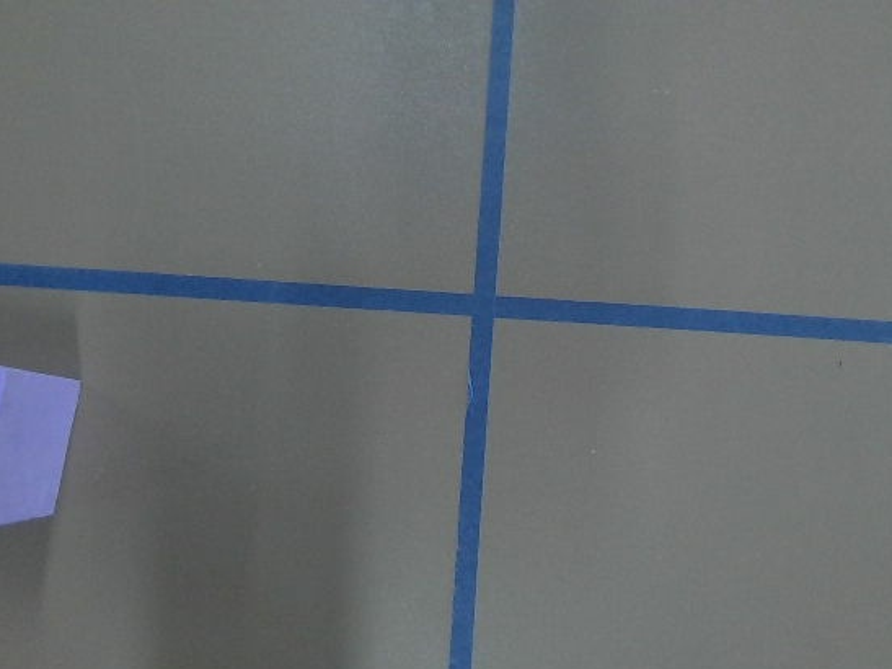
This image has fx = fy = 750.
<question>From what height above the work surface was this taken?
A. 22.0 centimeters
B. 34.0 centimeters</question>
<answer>B</answer>
